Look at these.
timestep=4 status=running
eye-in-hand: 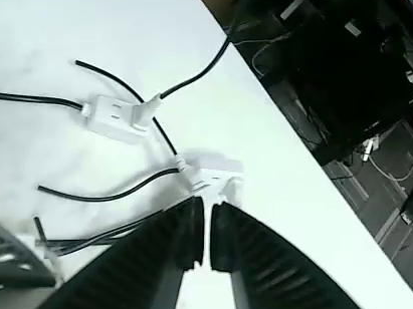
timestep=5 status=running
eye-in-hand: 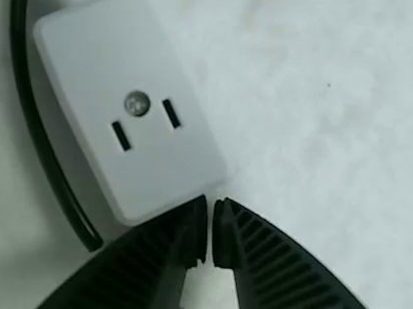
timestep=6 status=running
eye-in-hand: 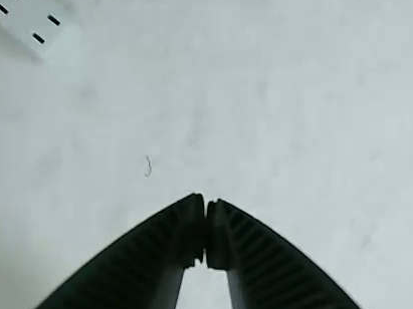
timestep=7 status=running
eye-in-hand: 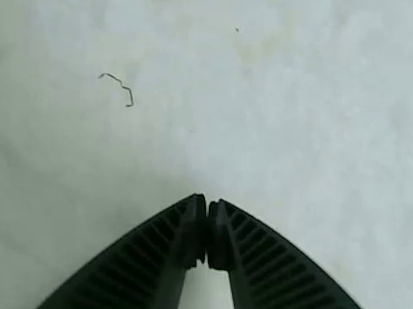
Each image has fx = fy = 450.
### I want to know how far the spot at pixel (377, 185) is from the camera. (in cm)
The spot at pixel (377, 185) sits about 13.7 cm away.

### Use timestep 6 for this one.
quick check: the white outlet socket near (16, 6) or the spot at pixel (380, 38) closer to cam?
The white outlet socket near (16, 6), by the look of it.

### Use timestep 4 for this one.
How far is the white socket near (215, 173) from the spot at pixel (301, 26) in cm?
Estimated: 127.1 cm.

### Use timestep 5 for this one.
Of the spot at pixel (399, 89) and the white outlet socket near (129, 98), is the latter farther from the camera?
No.

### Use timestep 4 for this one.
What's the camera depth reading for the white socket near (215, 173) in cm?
About 40.5 cm.

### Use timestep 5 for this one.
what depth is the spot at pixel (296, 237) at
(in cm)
Maybe 13.0 cm.

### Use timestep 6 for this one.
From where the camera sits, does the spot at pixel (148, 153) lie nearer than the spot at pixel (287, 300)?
No.

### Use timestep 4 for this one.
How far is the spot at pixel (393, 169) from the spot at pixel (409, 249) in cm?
34.0 cm or so.

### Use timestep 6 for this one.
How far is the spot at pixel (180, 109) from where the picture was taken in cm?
Approximately 27.4 cm.

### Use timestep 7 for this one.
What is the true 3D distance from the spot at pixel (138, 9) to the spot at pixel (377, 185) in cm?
Just about 9.3 cm.

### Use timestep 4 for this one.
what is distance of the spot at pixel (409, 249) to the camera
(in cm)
Somewhere near 168.6 cm.

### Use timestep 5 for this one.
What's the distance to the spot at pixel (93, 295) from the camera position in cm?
Depth: 9.0 cm.

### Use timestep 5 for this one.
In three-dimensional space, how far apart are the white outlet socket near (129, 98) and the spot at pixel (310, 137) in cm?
I get 5.3 cm.

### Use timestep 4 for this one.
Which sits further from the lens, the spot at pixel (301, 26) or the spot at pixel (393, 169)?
The more distant is the spot at pixel (393, 169).

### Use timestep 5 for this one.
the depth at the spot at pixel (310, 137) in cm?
Roughly 13.0 cm from the viewpoint.

